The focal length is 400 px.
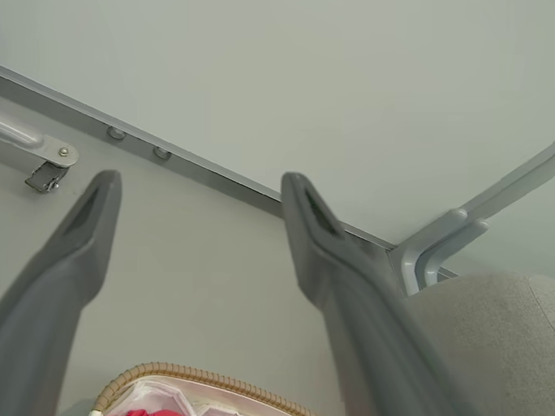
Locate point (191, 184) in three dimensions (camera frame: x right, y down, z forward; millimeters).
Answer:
(-167, -46, 778)

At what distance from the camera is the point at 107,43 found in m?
0.53

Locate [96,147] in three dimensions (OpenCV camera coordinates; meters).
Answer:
(-0.326, -0.110, 0.676)

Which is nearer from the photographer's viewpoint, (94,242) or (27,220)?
(94,242)

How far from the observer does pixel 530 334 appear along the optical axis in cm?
55.2

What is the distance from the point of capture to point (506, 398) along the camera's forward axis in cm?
52.9

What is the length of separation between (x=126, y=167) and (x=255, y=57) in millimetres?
308

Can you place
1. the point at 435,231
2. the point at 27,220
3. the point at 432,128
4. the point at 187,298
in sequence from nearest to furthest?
the point at 27,220, the point at 187,298, the point at 432,128, the point at 435,231

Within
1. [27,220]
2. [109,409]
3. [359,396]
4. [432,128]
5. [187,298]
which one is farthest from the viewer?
[432,128]

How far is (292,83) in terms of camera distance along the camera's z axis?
61.9cm

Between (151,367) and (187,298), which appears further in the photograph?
(187,298)

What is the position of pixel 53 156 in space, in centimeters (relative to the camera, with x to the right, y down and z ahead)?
(-32.0, -7.3, 52.2)

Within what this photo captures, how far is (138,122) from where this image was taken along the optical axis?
0.64m

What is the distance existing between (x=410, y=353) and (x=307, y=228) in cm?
3.1

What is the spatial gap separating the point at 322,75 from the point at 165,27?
0.811 ft

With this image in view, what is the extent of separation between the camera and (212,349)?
604 millimetres

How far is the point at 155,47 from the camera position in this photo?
546 mm

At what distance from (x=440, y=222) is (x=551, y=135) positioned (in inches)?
9.60

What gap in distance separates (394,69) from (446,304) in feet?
1.14

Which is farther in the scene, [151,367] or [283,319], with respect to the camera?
[283,319]

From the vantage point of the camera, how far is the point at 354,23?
56.0cm

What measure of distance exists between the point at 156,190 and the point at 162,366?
0.39m

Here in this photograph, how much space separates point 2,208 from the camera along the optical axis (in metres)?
0.50
